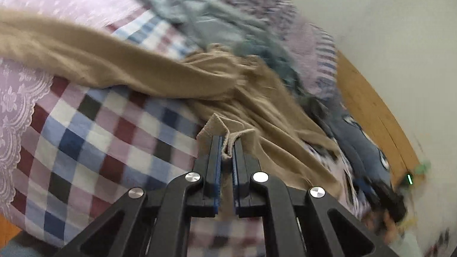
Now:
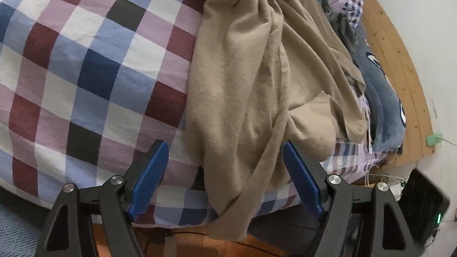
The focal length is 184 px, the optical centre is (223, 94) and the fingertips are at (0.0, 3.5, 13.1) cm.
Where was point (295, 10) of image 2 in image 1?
[268, 121]
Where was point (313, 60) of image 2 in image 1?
[283, 155]
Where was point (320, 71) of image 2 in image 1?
[289, 161]
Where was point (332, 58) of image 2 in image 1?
[299, 147]
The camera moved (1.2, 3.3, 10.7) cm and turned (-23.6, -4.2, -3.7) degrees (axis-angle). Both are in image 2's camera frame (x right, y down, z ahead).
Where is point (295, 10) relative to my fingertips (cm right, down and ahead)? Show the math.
Match in image 1: (268, 121)
Lens distortion: too large to triangulate
Estimated depth ≈ 21.8 cm
Right of the camera ≈ 9.8 cm
Down from the camera ≈ -11.5 cm
Offset = (right, down, depth) - fingertips = (9.8, -11.5, 21.8) - (0.0, 3.5, 13.1) = (9.8, -15.0, 8.7) cm
If I closed now, would that point be between the fingertips? no
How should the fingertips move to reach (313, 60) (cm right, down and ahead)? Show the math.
Match in image 1: (283, 155)
Lens distortion: too large to triangulate
Estimated depth ≈ 22.8 cm
Right of the camera ≈ 12.3 cm
Down from the camera ≈ -4.7 cm
Offset = (right, down, depth) - fingertips = (12.3, -4.7, 22.8) - (0.0, 3.5, 13.1) = (12.3, -8.2, 9.7) cm
If I closed now, would that point be between the fingertips? no
